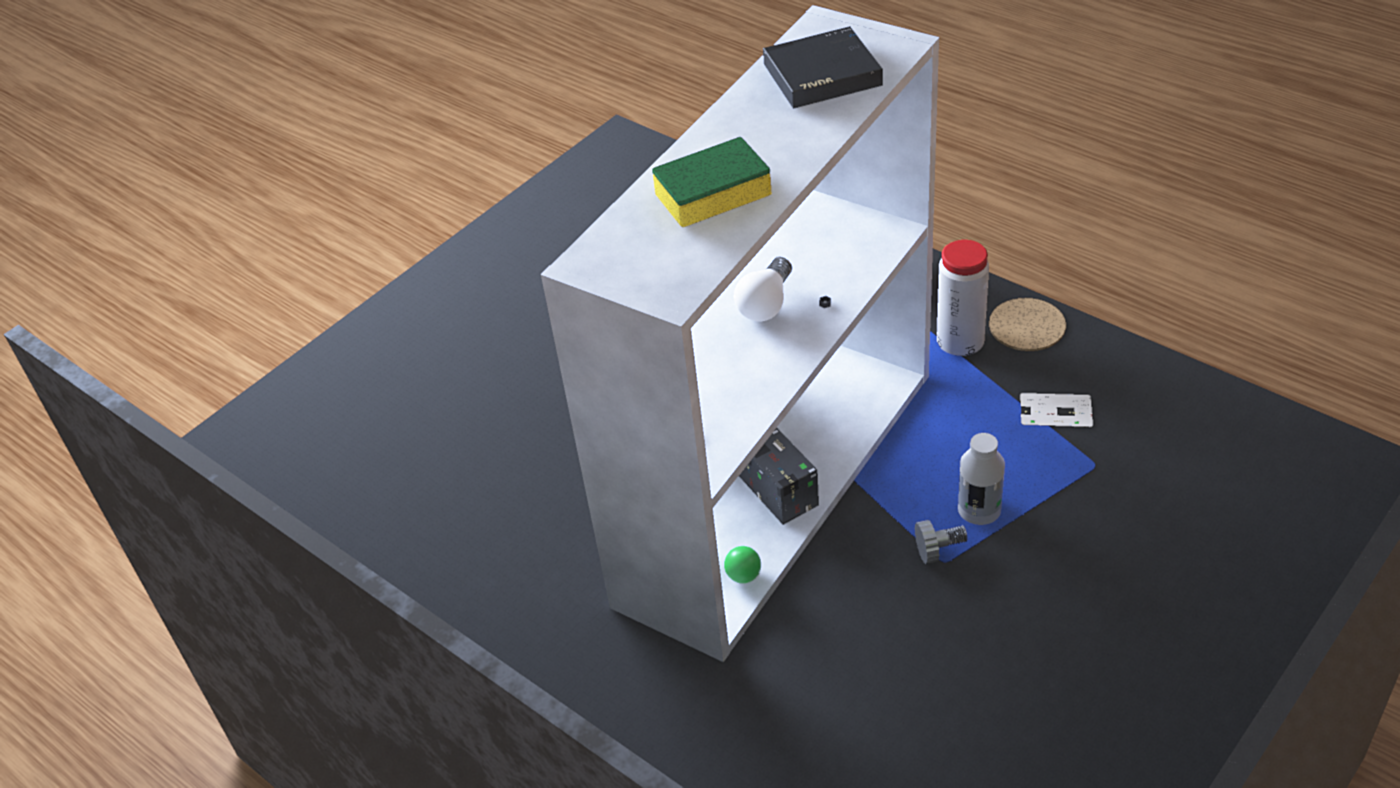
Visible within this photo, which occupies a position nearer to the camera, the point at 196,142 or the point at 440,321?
the point at 440,321

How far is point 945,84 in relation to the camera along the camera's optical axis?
350.1 centimetres

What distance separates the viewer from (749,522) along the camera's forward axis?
1801 mm

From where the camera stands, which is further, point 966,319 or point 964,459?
point 966,319

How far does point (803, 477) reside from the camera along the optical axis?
1.759 meters

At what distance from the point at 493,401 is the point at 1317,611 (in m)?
1.028

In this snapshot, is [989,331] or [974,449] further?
[989,331]

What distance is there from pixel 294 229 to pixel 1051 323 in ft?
6.216

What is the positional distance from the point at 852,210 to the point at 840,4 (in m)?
2.115

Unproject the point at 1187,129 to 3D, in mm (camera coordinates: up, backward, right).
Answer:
(572, -3306, 1055)

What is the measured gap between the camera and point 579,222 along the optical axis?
225.6 cm

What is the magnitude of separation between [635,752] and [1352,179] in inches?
87.97

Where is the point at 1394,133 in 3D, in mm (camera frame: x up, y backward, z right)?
(552, -3236, 1471)

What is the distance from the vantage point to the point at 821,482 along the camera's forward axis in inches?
72.28

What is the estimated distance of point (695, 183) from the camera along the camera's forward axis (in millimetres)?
1418

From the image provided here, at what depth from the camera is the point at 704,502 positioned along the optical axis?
1495 mm

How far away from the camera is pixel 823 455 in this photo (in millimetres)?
1866
